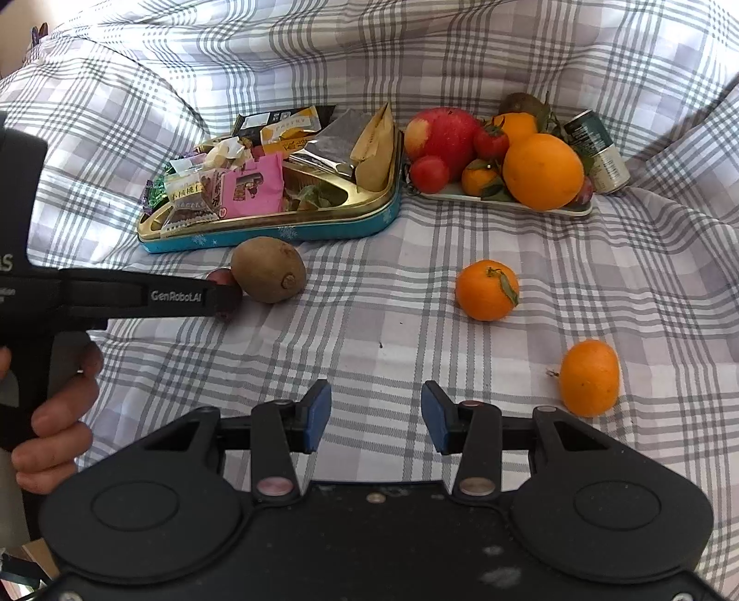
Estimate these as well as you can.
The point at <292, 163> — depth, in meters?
Somewhere near 0.315 m.
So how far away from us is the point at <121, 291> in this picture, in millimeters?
That's 111 mm.
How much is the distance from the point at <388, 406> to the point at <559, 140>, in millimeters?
Straight line: 251 mm.
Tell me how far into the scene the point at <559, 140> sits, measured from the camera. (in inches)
The camera is 9.4 in from the point at <559, 140>.
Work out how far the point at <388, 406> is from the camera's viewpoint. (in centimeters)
20.2 cm or so.
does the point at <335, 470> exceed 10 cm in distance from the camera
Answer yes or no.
Yes
